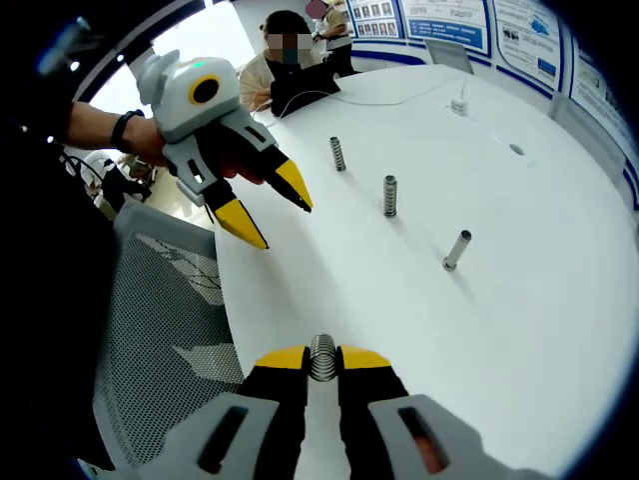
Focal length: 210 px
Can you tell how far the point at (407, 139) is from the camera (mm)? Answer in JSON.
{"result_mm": 326}
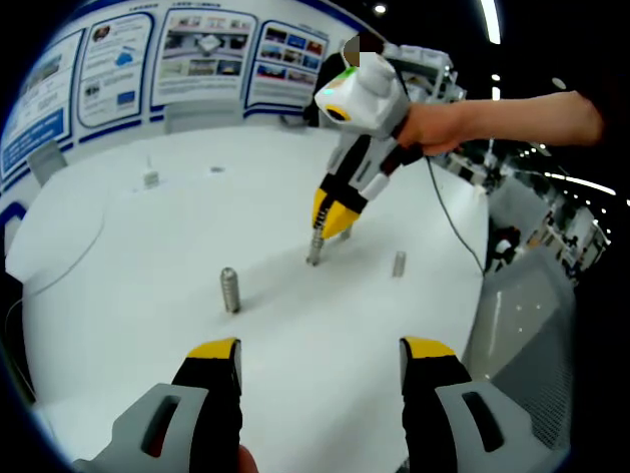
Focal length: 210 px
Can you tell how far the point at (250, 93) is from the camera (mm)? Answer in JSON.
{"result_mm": 1835}
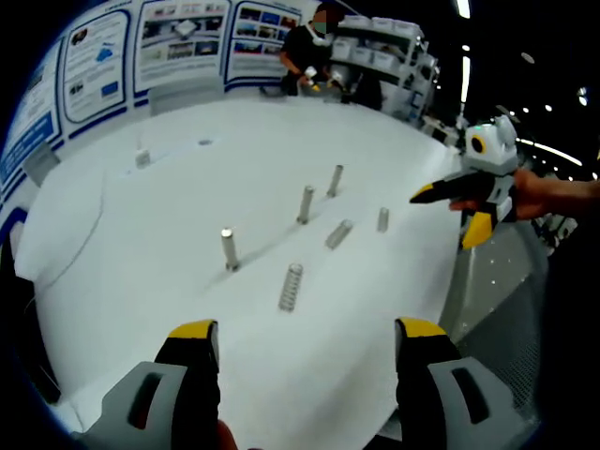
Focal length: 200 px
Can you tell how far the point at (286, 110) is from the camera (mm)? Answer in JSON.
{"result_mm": 796}
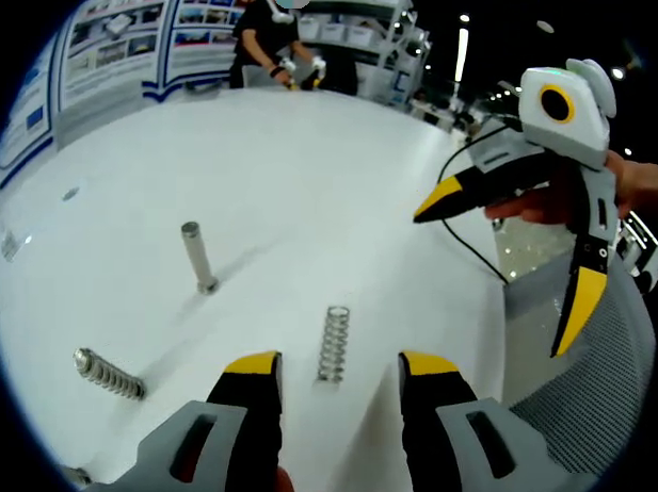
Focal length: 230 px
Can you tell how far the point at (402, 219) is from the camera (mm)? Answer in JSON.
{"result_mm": 268}
